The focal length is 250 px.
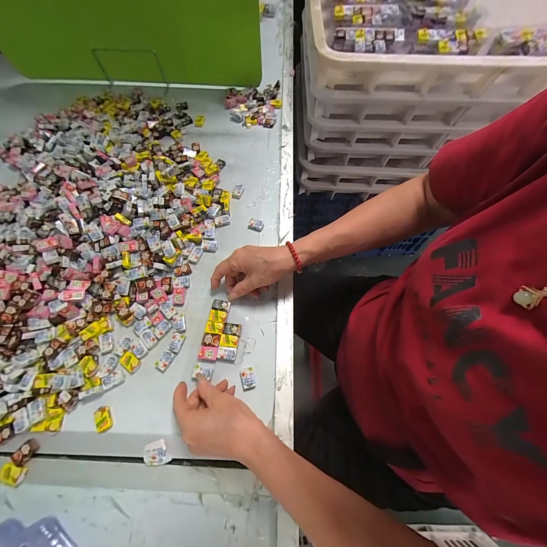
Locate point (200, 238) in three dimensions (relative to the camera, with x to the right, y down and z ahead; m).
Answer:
(-0.125, -0.059, 0.414)

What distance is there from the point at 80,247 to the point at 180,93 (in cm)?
46.9

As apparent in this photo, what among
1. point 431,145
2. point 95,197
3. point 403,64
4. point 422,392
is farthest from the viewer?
point 431,145

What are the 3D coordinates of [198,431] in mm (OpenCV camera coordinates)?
(-77, 162, 251)

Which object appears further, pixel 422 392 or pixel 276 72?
pixel 276 72

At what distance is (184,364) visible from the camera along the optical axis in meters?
0.344

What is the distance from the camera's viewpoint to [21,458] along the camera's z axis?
0.982 feet

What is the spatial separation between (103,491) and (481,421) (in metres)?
0.405

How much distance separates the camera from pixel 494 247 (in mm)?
195

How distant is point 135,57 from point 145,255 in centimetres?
53.0

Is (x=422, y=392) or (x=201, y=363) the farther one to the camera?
(x=201, y=363)

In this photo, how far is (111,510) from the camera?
0.286 meters

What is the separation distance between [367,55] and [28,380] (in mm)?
719

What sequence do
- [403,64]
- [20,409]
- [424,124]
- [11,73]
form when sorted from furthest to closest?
1. [11,73]
2. [424,124]
3. [403,64]
4. [20,409]

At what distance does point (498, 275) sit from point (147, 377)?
402mm

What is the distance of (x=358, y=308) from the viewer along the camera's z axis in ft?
1.330

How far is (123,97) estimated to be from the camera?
0.582 m

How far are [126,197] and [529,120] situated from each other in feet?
1.657

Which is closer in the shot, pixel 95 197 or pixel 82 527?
pixel 82 527

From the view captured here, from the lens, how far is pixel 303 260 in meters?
0.327

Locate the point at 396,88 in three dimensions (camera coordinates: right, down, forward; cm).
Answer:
(24.1, -36.3, 48.4)

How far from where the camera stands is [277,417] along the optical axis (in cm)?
31.9

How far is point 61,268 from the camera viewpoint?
0.363 metres
